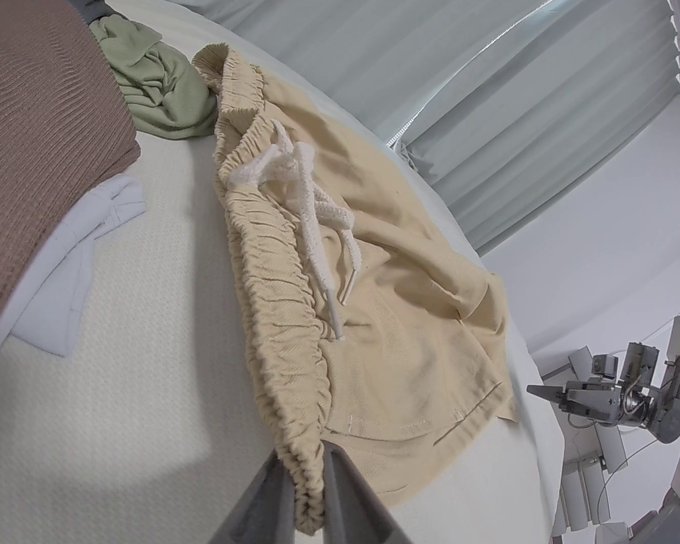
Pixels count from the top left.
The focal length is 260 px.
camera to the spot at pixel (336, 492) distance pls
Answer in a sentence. From the look of it, the spot at pixel (336, 492) is 0.054 metres from the camera.
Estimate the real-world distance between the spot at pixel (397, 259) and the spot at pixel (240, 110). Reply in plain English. Straight-line distance, the spot at pixel (397, 259) to the spot at pixel (240, 110): 0.139 metres.
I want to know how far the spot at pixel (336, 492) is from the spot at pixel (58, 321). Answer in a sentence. The distance separating the spot at pixel (336, 492) and the spot at pixel (58, 321) is roughly 0.093 metres.
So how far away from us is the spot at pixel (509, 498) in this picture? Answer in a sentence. The distance from the camera to the spot at pixel (509, 498) is 0.182 metres.
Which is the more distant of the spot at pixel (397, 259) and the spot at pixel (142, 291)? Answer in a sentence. Ranking the spot at pixel (397, 259) and the spot at pixel (142, 291) by depth, the farther comes out as the spot at pixel (397, 259).
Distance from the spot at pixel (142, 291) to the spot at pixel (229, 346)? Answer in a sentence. As the crow flies, the spot at pixel (229, 346) to the spot at pixel (142, 291) is 0.039 metres.
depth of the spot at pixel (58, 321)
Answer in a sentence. The spot at pixel (58, 321) sits 0.049 metres from the camera.
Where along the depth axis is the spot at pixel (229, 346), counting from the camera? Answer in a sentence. The depth of the spot at pixel (229, 346) is 0.093 metres.
